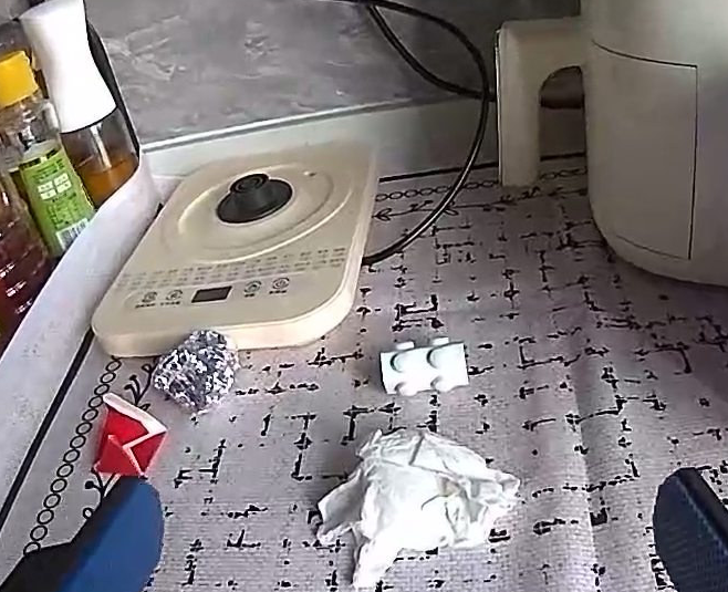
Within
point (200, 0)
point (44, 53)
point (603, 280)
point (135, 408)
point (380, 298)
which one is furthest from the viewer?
point (200, 0)

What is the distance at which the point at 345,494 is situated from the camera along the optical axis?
0.941 ft

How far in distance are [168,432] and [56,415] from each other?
88 millimetres

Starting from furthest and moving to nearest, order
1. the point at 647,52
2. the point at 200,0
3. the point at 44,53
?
the point at 200,0
the point at 44,53
the point at 647,52

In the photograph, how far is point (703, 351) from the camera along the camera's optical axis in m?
0.320

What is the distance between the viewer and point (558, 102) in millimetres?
505

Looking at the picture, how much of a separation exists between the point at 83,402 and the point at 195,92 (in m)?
0.284

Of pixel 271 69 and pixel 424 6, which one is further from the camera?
pixel 271 69

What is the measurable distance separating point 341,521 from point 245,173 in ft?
1.098

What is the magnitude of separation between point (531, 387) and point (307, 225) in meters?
0.192

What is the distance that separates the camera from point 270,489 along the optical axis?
12.36 inches

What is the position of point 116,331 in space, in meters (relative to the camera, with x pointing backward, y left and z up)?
(-0.397, 0.151, -0.022)

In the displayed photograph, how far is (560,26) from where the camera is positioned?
14.92 inches

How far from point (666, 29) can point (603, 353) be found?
165mm

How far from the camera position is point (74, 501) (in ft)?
1.080

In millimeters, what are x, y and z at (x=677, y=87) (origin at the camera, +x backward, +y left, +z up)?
(-289, -148, 99)

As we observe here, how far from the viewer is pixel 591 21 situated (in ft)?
1.063

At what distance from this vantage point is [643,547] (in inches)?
9.58

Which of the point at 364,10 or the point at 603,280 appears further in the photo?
the point at 364,10

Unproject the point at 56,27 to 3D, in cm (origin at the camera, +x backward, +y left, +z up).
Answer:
(-44.4, 23.2, 19.9)

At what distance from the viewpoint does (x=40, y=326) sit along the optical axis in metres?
0.423

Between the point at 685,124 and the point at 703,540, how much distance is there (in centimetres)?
26.8

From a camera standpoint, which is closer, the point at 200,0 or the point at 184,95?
the point at 200,0
